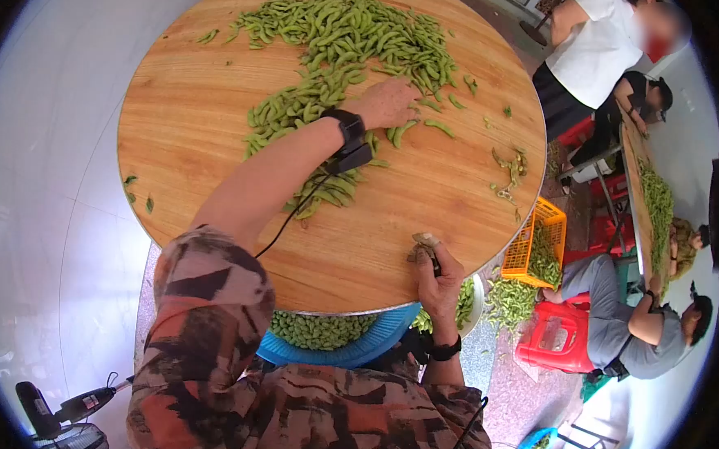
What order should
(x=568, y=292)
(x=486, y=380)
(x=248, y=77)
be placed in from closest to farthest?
1. (x=248, y=77)
2. (x=568, y=292)
3. (x=486, y=380)

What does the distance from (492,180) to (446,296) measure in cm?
25.7

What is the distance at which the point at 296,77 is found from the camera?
1.384ft

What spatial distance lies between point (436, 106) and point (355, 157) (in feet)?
0.82

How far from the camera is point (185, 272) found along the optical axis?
16.9 centimetres

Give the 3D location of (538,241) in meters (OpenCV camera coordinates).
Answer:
(1.057, 0.105, 1.198)

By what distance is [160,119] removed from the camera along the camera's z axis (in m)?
0.38

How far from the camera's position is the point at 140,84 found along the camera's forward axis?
1.246 feet

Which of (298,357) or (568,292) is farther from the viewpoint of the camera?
(568,292)

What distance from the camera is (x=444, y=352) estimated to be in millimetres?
352

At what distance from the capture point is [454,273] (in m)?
0.32

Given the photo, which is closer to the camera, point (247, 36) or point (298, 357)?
point (298, 357)

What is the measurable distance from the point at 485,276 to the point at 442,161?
101.5 centimetres

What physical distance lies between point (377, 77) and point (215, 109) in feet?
1.10

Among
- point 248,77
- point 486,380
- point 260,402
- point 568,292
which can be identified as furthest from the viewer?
point 486,380

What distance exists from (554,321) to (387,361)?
1.62 meters

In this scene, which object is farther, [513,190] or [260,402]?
[513,190]

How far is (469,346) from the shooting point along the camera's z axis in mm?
1134

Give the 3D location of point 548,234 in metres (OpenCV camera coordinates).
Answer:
(1.198, 0.074, 1.257)

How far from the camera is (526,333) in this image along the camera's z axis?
1194mm

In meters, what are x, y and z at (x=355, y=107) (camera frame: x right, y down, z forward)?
(-0.004, -0.163, 0.323)

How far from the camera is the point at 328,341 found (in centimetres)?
44.8

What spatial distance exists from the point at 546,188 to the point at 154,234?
197.8 cm
